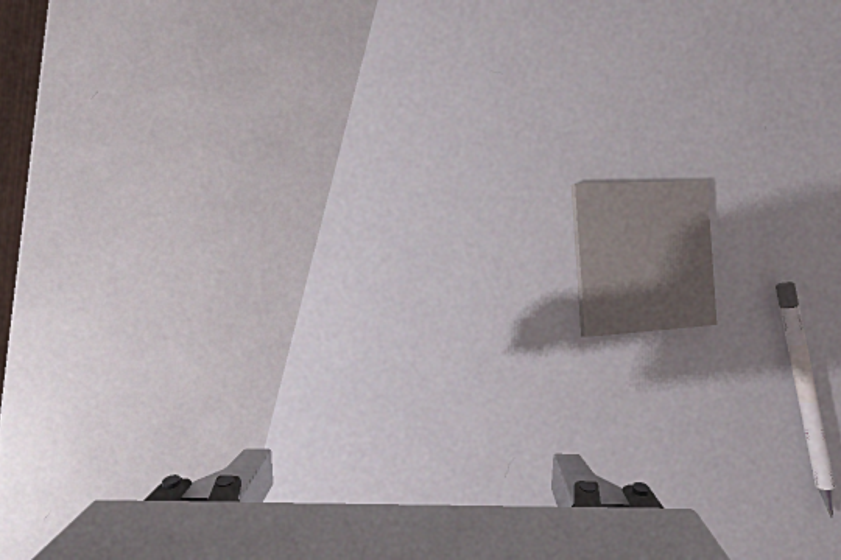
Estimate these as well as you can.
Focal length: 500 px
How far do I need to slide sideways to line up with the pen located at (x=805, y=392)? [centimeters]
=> 22.0 centimeters right or so.
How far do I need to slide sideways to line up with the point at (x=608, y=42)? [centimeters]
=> 10.0 centimeters right or so.
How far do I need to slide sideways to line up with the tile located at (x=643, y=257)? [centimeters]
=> 11.9 centimeters right or so.
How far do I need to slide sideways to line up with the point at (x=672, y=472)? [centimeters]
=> 13.6 centimeters right or so.
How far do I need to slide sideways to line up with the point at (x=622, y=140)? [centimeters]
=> 10.8 centimeters right or so.
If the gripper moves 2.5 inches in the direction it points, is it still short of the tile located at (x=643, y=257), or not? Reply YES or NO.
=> YES
